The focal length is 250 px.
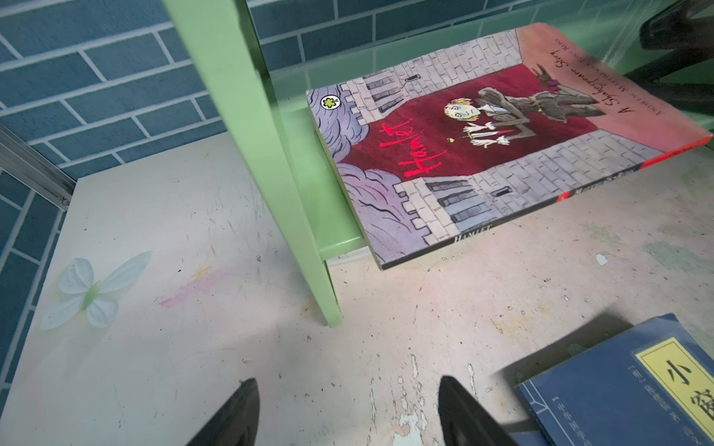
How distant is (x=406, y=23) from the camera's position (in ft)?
1.403

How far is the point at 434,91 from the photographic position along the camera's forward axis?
17.3 centimetres

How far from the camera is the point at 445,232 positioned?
12.0 centimetres

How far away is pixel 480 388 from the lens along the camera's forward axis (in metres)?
0.201

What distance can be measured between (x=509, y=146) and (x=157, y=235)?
1.251ft

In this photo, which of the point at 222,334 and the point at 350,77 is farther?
the point at 222,334

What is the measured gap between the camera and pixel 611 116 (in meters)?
0.150

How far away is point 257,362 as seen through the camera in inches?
8.95

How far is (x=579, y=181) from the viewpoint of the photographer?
0.129 metres

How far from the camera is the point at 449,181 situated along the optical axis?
0.137 m

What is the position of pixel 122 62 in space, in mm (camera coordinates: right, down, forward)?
(-303, -229, 338)

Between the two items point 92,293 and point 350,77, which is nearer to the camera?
point 350,77

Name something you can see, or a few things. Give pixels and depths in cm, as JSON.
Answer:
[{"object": "red-and-grey castle-cover book", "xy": [463, 134], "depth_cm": 15.4}]

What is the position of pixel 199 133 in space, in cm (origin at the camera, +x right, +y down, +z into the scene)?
(-25.9, -18.0, 43.8)

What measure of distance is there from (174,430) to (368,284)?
201mm

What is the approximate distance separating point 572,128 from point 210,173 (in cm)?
40.6

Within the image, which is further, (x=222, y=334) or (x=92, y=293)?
(x=92, y=293)

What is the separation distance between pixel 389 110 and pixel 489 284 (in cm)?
18.0
